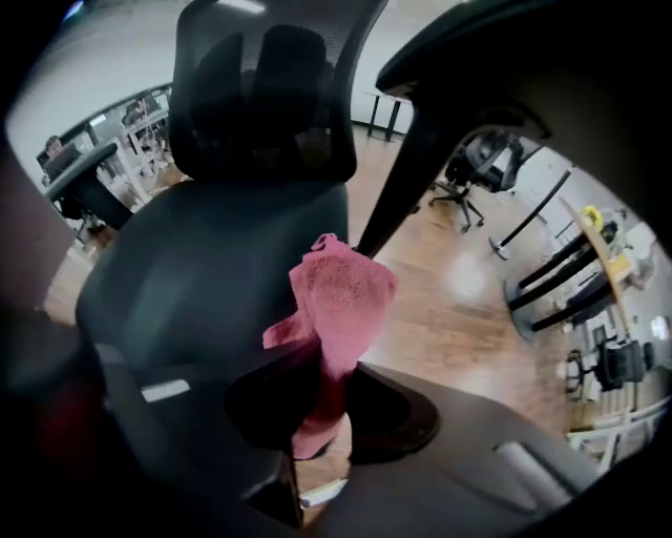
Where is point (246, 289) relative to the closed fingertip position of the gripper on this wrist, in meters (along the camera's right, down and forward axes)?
(-0.087, -0.029, 0.041)

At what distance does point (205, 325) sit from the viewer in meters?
0.121

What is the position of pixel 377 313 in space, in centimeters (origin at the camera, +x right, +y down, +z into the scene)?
(2.8, 3.4, 10.8)

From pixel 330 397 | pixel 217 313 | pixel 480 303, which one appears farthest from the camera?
pixel 480 303

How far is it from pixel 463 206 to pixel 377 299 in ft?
5.043

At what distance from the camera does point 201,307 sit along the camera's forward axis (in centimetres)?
13.0

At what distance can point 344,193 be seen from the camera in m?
0.283

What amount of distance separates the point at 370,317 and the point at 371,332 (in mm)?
10

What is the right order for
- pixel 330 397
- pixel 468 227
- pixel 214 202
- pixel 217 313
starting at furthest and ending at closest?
1. pixel 468 227
2. pixel 214 202
3. pixel 217 313
4. pixel 330 397

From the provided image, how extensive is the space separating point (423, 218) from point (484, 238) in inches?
26.26

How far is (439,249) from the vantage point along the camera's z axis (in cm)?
93.1

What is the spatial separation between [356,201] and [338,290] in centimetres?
107.2

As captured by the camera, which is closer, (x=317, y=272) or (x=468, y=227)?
(x=317, y=272)

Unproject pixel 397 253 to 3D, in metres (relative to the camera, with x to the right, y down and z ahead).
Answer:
(0.330, -0.069, 0.856)

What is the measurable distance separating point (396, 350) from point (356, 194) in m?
1.023

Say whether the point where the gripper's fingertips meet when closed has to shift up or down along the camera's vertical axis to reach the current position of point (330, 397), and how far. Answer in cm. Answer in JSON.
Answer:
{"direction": "down", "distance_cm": 3.7}

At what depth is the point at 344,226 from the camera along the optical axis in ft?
0.762

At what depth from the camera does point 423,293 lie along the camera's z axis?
2.443 ft

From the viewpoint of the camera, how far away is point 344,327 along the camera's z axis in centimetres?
10.3

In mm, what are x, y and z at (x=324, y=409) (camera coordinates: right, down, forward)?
(-10, 101, 89)

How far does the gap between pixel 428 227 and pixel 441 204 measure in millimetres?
458

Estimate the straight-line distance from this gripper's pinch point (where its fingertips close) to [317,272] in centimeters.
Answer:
5.1

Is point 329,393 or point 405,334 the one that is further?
point 405,334

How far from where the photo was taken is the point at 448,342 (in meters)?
0.626

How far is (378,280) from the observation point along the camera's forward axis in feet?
0.384

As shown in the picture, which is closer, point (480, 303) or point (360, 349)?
point (360, 349)

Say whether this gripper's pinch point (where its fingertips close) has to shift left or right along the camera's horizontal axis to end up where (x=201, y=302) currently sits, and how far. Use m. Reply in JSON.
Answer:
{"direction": "left", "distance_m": 0.136}
